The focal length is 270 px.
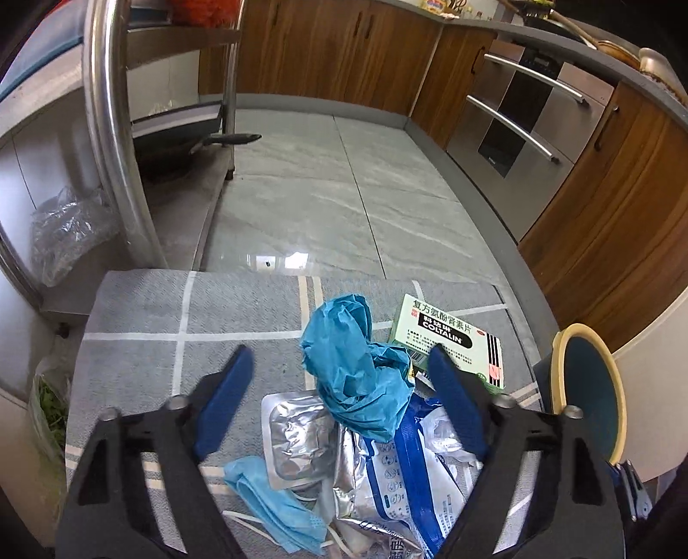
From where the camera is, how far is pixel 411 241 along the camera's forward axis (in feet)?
2.376

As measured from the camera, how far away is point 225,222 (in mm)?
612

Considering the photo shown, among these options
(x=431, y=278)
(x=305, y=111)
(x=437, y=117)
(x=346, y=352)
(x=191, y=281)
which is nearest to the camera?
(x=346, y=352)

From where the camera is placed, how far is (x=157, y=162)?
47.5 cm

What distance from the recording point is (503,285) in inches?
27.97

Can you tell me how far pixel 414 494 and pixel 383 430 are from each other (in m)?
0.085

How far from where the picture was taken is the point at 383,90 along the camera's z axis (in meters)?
1.163

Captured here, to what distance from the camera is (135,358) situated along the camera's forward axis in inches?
6.90

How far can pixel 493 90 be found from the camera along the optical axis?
66.1 centimetres

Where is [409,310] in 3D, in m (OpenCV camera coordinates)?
(0.066, 0.027, 0.248)

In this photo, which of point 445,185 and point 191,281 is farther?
point 445,185

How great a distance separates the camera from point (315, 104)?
1.193 m

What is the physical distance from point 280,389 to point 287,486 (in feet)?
0.281

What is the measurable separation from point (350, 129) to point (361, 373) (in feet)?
4.408

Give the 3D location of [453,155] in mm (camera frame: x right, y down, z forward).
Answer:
(482, -540, 966)

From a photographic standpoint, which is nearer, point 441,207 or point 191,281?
point 191,281
